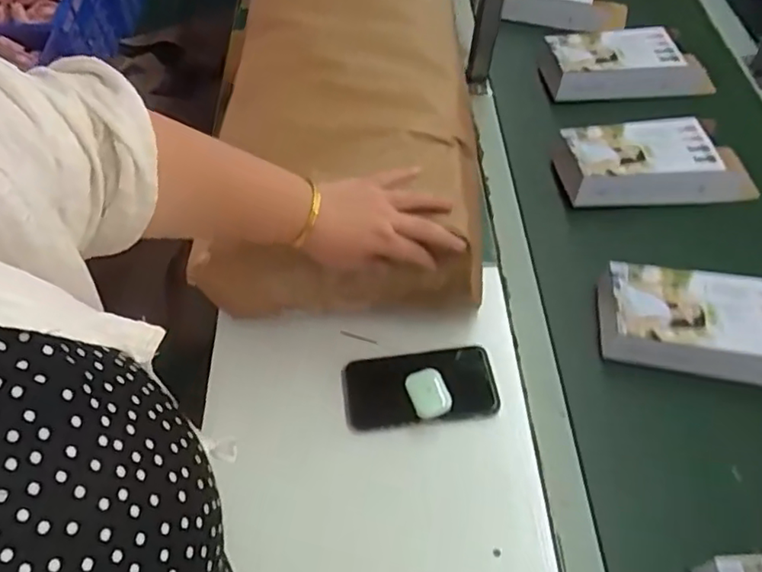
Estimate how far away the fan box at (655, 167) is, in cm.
80.5
